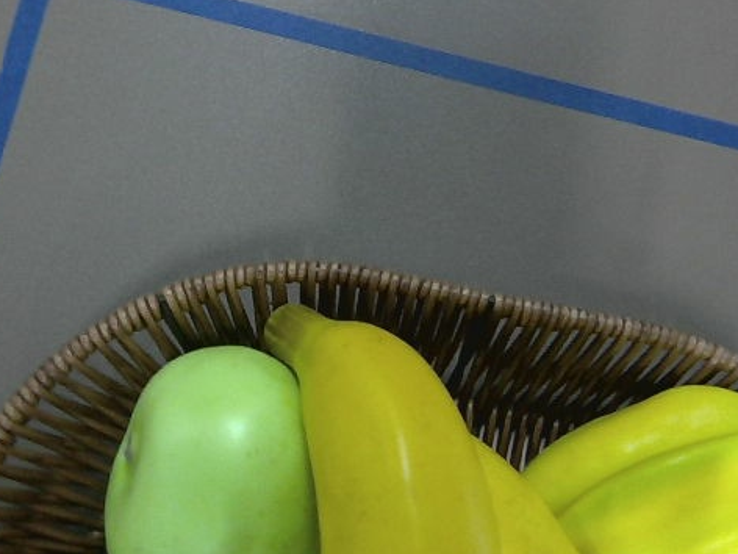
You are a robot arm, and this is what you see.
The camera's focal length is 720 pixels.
From this vantage point, how far off is the surface at [340, 341]? I need it in centimeters.
Approx. 19.1 cm.
the surface at [634, 410] or the surface at [433, 55] nearer to camera
The surface at [634, 410].
Depth reading at the surface at [257, 97]? I need it in centimeters.
Approx. 27.1 cm.
